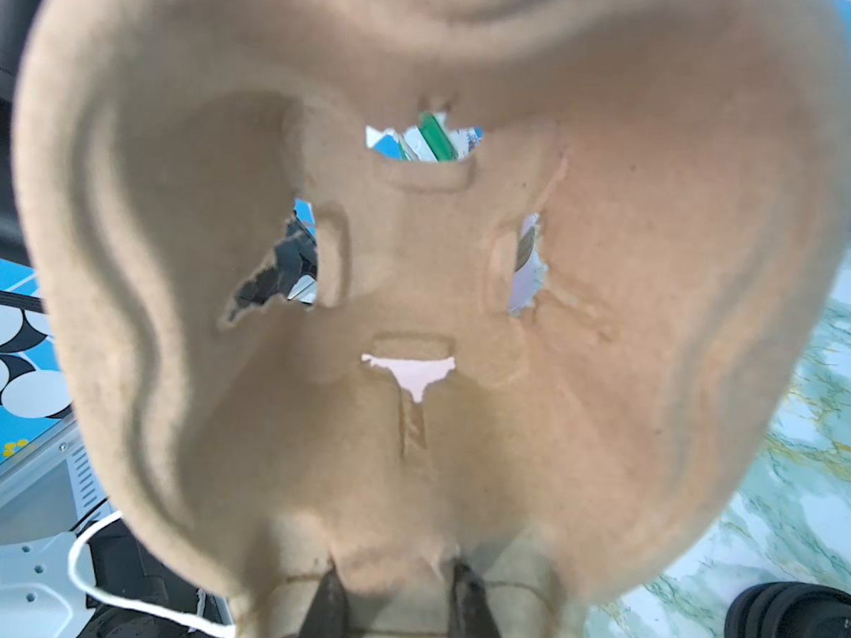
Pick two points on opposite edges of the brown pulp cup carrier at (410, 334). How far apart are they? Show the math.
Actual size: about 10.0 cm
Endpoints: (53, 334), (810, 334)
Size in the image = 810 - 53 = 757 px
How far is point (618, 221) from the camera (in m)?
0.079
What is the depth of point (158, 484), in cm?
7.8
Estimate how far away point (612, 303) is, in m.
0.083
